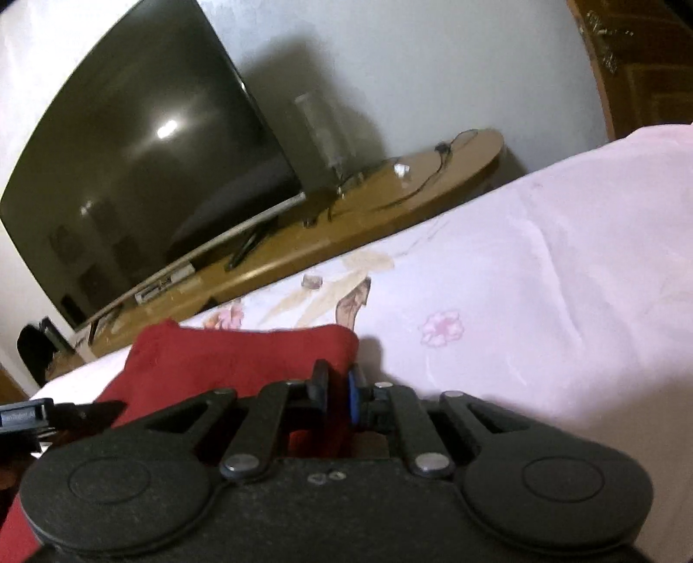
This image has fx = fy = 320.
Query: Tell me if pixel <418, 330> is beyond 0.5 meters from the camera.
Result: No.
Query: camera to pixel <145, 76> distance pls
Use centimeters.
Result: 54.7 centimeters.
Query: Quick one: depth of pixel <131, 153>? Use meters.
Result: 0.663 meters.
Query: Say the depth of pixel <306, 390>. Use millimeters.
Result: 106 millimeters.
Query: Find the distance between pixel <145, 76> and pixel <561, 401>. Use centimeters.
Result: 93.4 centimeters.
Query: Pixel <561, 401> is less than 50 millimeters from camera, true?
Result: No.
